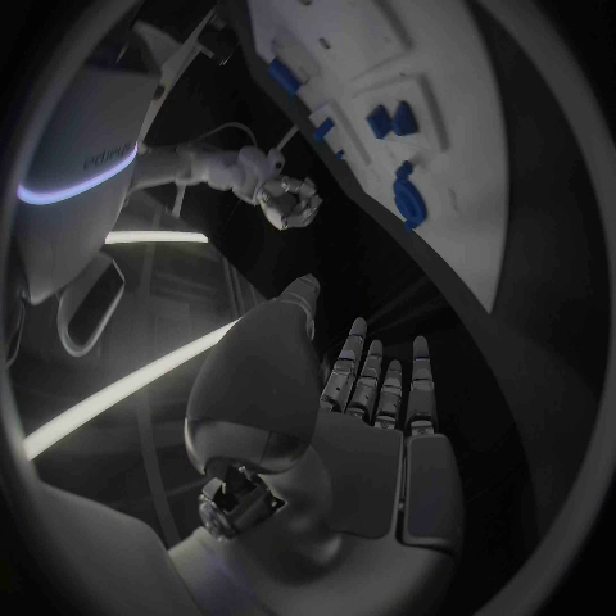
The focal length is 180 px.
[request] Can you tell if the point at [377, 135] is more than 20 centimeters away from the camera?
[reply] no
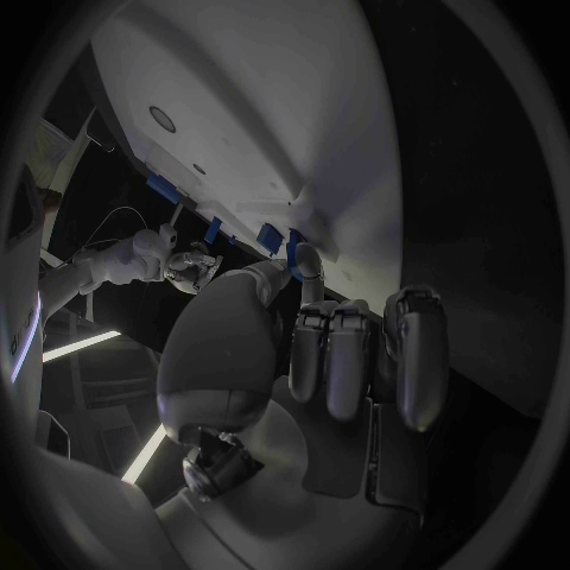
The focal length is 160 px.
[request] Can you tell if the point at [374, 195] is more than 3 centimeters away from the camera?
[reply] yes
